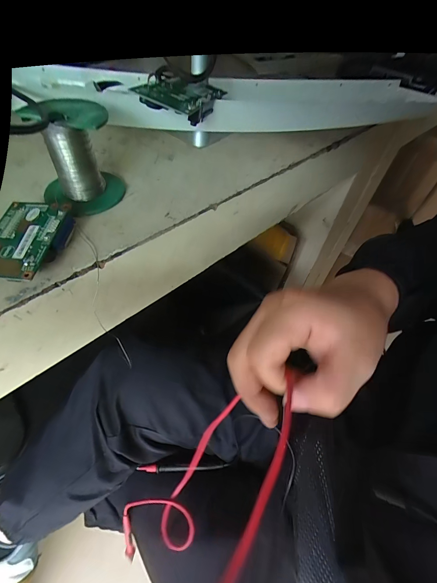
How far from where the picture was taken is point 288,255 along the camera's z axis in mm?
618

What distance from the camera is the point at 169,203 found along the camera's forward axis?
256 millimetres

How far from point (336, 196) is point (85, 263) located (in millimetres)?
456

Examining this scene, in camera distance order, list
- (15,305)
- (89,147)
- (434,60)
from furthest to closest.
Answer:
1. (434,60)
2. (89,147)
3. (15,305)

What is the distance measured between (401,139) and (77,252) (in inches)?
22.43

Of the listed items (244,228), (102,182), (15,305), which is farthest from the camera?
(244,228)

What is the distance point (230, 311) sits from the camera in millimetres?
615

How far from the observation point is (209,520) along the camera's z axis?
0.993 ft

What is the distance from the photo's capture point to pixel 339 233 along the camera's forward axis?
2.069 feet

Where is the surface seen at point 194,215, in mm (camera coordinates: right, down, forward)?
(-22, -69, 253)

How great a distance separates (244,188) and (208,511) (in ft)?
1.157

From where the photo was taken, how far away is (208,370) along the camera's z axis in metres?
0.344

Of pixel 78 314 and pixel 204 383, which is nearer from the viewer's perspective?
pixel 78 314

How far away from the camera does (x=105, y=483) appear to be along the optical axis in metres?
0.331

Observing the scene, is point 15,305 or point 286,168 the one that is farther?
point 286,168

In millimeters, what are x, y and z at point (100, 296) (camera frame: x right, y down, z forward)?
(-98, 4, 231)

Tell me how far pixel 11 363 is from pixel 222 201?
221 mm

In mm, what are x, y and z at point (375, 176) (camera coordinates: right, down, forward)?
(304, -224, 539)

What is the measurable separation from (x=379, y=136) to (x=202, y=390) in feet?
1.437

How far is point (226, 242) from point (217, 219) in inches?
1.74

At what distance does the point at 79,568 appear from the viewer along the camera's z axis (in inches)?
27.91

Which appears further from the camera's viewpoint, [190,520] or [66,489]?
[66,489]

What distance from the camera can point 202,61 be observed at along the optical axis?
290 millimetres
